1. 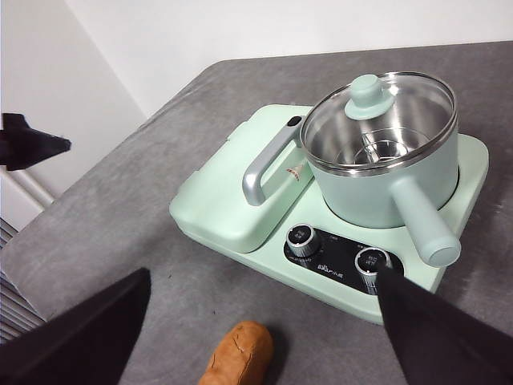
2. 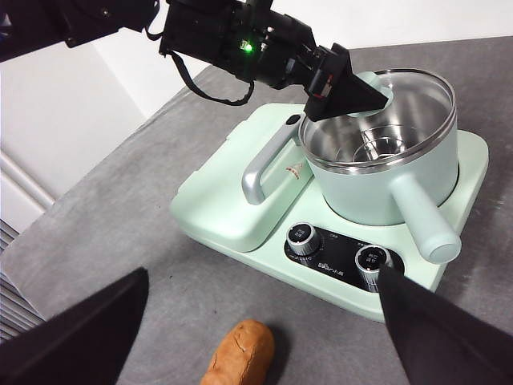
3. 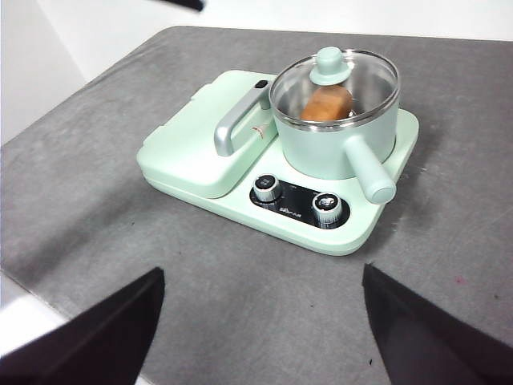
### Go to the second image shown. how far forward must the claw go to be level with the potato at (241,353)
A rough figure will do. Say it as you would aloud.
Seventeen centimetres

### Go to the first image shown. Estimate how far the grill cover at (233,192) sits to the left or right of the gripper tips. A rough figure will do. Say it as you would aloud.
Left four centimetres

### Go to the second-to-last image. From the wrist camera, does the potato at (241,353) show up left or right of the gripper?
Left

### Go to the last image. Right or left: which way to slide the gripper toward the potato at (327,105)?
Right

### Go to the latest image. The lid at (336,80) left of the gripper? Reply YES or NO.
NO

